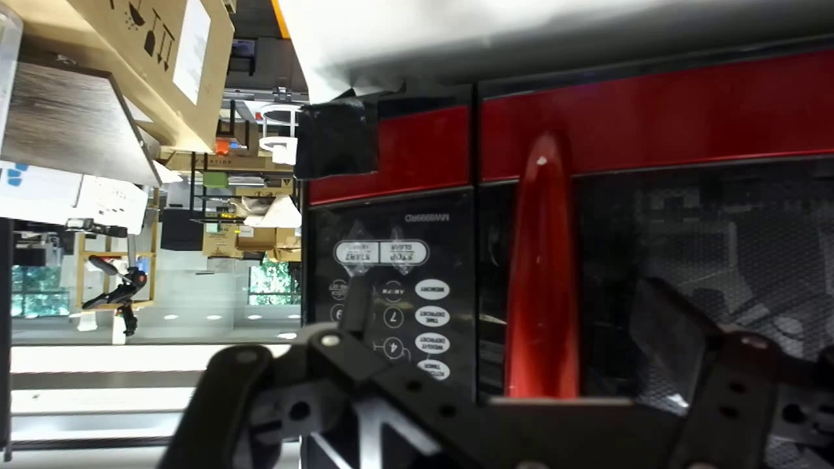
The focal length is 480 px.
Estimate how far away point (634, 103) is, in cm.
19.6
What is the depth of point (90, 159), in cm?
87.2
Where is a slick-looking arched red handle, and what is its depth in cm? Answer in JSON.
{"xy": [543, 273], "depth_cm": 17.2}
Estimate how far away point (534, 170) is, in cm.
18.3
